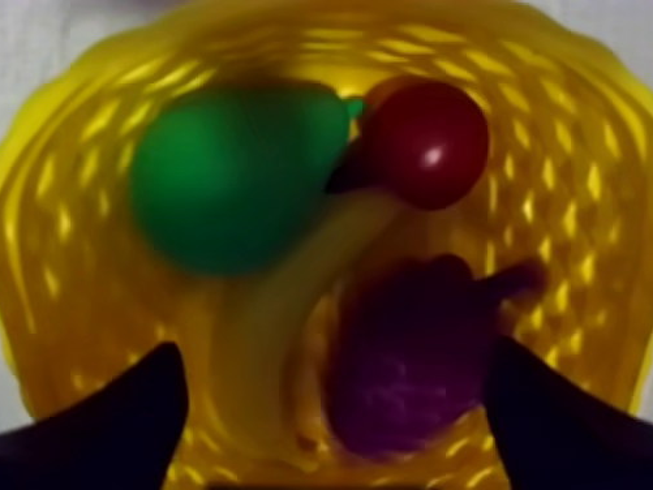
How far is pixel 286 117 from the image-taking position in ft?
0.503

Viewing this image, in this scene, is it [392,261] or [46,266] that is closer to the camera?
[46,266]

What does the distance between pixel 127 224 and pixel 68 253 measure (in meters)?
0.028

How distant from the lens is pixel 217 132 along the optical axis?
14.4cm

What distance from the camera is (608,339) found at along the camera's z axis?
6.05 inches

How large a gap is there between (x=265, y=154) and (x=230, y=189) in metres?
0.015

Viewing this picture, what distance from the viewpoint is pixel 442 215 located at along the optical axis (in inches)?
8.14

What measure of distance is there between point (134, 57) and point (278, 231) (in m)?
0.077

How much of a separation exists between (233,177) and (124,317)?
0.063m

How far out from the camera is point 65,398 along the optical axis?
0.424 ft

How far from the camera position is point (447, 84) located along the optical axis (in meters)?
0.171

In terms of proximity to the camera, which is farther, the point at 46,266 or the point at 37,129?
the point at 46,266

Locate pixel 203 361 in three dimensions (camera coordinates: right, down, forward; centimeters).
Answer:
(-5.1, 4.8, 20.4)

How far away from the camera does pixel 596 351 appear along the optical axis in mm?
160

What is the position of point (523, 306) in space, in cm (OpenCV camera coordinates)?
(7.9, 2.5, 19.3)

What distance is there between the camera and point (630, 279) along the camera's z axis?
0.140 m

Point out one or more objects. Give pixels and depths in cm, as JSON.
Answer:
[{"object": "small red fruit", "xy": [432, 141], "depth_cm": 16.9}, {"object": "banana", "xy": [293, 293], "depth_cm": 19.1}, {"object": "pear", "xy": [231, 170], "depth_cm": 14.6}]

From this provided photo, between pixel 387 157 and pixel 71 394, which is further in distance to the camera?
pixel 387 157
